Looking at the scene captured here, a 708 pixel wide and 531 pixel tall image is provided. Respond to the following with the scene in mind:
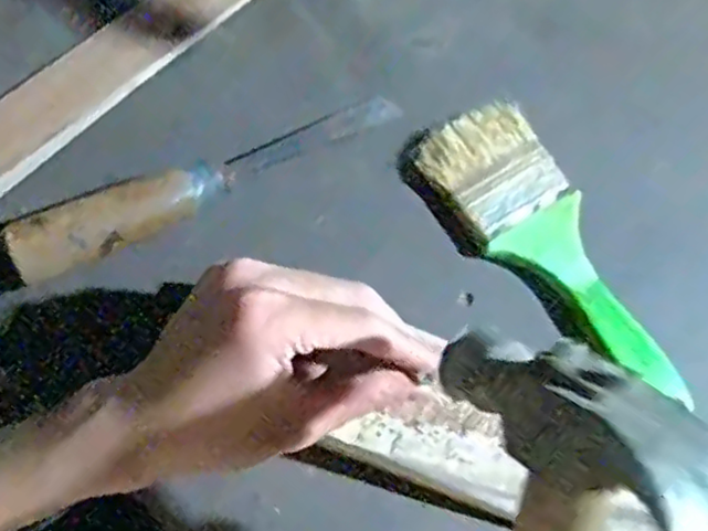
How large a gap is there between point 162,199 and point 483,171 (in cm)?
17.1

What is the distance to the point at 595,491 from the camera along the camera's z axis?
21.4cm

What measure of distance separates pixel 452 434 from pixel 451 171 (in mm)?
147

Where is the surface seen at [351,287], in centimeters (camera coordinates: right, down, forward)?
(-0.3, 1.1, 30.5)

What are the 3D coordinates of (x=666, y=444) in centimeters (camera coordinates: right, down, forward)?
(7.8, 4.7, 19.5)

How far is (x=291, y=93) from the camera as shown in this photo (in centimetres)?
41.9

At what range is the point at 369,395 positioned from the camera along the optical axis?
12.27 inches

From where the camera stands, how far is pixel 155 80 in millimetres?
406

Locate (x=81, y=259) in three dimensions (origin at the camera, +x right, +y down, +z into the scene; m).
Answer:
(-0.141, -0.002, 0.360)

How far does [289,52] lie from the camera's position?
1.408 ft

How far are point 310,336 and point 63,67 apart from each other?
231 millimetres

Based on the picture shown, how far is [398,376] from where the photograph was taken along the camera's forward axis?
0.317 m

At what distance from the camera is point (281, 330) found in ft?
0.903

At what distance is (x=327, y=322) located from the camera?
0.286m

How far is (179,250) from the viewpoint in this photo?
0.382 metres
